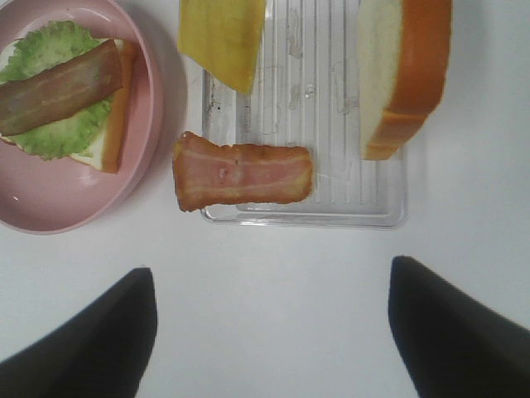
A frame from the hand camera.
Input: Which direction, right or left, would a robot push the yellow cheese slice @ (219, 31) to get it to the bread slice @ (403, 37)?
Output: Right
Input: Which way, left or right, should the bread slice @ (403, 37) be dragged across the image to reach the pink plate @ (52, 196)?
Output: Left
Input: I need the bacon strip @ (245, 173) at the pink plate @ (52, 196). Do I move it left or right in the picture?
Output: Left
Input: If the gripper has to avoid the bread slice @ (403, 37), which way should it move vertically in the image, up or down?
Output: Down
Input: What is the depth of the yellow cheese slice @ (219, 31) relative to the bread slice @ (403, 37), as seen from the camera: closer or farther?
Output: Farther
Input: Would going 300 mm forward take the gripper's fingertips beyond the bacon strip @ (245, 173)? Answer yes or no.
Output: Yes
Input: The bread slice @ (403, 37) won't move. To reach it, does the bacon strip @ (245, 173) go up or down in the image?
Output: Up
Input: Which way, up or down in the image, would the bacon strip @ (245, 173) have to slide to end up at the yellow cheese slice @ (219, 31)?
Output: Up
